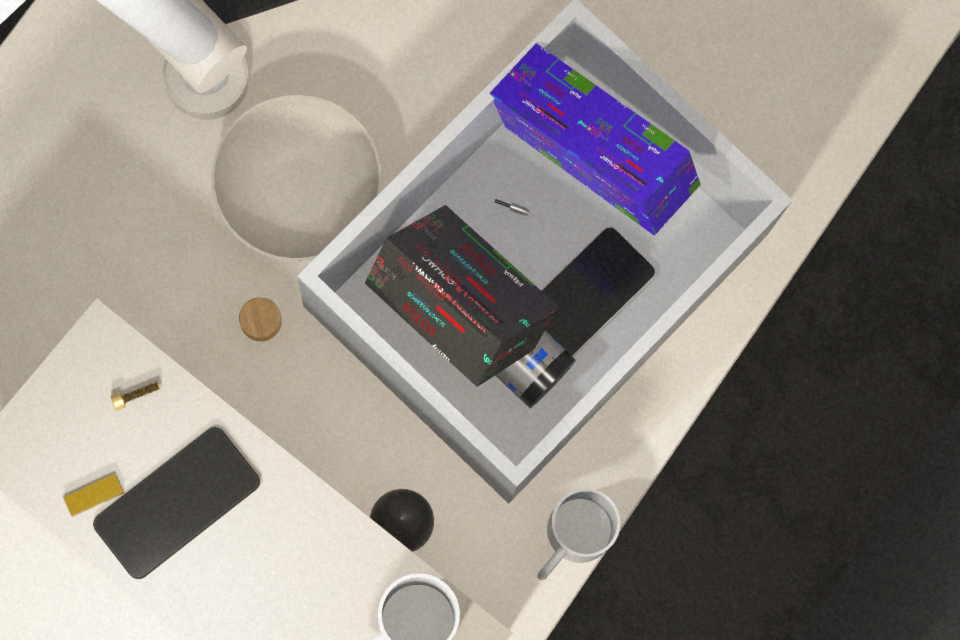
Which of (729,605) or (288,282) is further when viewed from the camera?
(729,605)

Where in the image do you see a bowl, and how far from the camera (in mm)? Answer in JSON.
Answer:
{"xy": [294, 175], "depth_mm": 2643}

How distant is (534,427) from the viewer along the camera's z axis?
2606 millimetres

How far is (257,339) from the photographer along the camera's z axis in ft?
8.537

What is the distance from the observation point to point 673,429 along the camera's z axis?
102.92 inches

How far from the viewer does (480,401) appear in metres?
2.609

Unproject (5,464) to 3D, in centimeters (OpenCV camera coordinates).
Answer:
(-43.5, 13.3, 228.2)

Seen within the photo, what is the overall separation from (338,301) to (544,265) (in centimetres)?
28.0

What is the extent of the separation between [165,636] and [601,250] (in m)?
0.608

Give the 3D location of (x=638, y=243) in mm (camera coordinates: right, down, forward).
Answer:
(169, -81, 2644)

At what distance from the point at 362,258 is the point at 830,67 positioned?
551 mm

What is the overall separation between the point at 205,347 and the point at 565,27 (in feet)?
1.658

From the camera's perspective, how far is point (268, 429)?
2.599 metres

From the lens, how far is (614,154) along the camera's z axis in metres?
2.432

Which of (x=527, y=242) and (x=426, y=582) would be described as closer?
(x=426, y=582)

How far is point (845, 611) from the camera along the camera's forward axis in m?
3.259

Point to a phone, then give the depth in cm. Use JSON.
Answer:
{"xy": [176, 503], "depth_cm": 227.3}

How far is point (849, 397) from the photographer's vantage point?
141.08 inches
